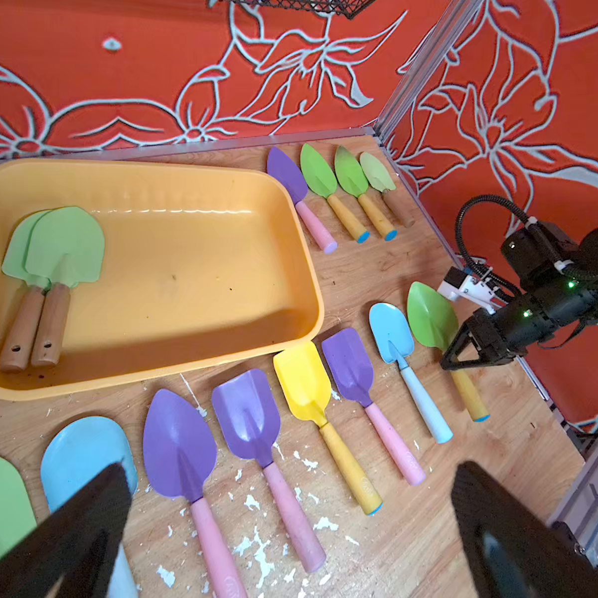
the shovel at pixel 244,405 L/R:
left
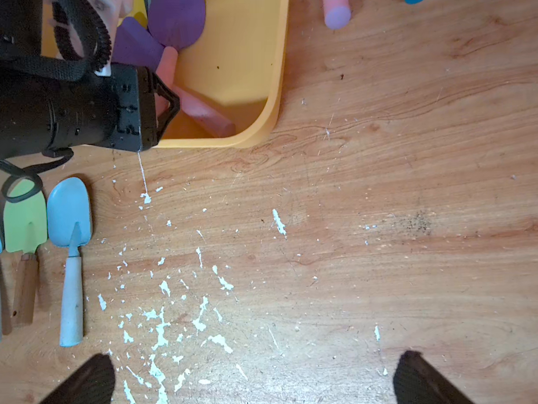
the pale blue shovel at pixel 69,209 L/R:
left
